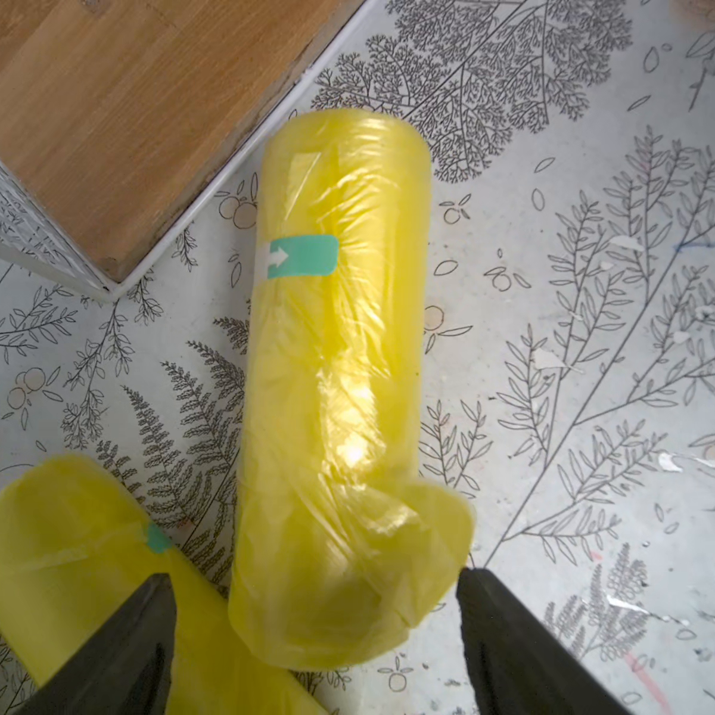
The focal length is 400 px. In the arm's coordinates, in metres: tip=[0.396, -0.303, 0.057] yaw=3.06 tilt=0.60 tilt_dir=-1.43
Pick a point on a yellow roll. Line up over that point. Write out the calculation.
Yellow roll: pixel (61, 544)
Where the gripper would land: (314, 584)
Offset right in the picture ≈ -0.072 m
Offset up in the picture ≈ 0.005 m
Picture right, in the arm's axes = (cos(yaw), sin(yaw)) = (cos(3.06), sin(3.06)) = (-0.997, 0.082)
Picture up, in the arm's axes = (-sin(yaw), cos(yaw)) = (-0.082, -0.997)
Move = offset right × picture right + offset up × picture up = -0.072 × (-0.997, 0.082) + 0.005 × (-0.082, -0.997) = (0.071, -0.011) m
Target = tip + move = (0.396, -0.303) + (0.071, -0.011) = (0.467, -0.314) m
Distance to move = √(0.071² + (-0.011)²) = 0.072 m
Lined up before the move (within 0.02 m)? 0.072 ≥ 0.02, so no
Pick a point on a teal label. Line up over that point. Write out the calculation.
Teal label: pixel (300, 254)
Where the gripper would land: (314, 584)
Offset right in the picture ≈ -0.004 m
Offset up in the picture ≈ 0.079 m
Picture right, in the arm's axes = (cos(yaw), sin(yaw)) = (cos(3.06), sin(3.06)) = (-0.997, 0.082)
Picture up, in the arm's axes = (-sin(yaw), cos(yaw)) = (-0.082, -0.997)
Move = offset right × picture right + offset up × picture up = -0.004 × (-0.997, 0.082) + 0.079 × (-0.082, -0.997) = (-0.002, -0.079) m
Target = tip + move = (0.396, -0.303) + (-0.002, -0.079) = (0.394, -0.382) m
Distance to move = √((-0.002)² + (-0.079)²) = 0.079 m
Lined up before the move (within 0.02 m)? 0.079 ≥ 0.02, so no
